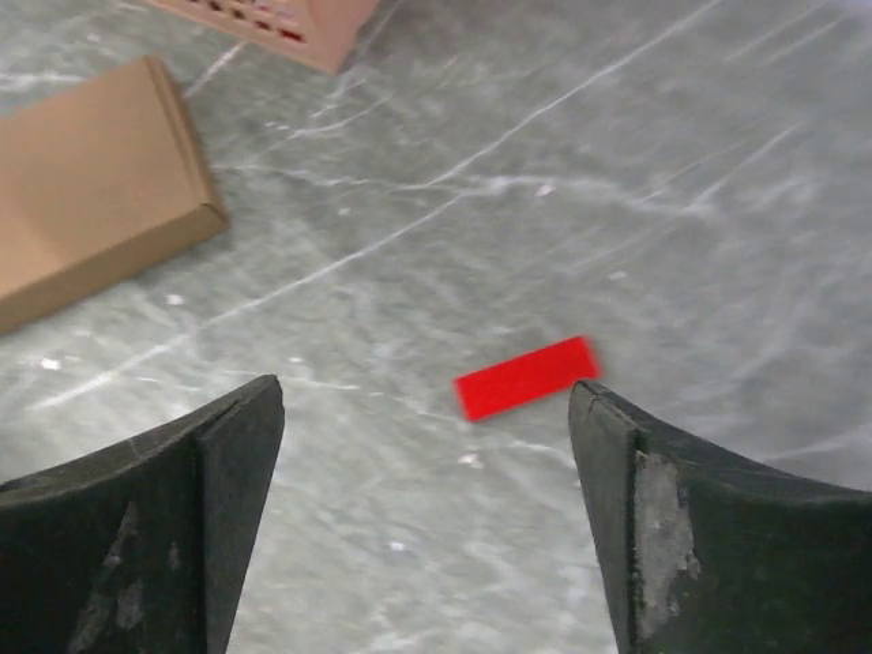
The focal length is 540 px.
| the plain brown cardboard paper box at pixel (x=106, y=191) approach-axis distance ahead of gripper | 210 mm |
| the plain brown cardboard paper box left or right of hand | left |
| L/R of the red block w.r.t. gripper | right |
| the red block distance from viewpoint | 329 mm |
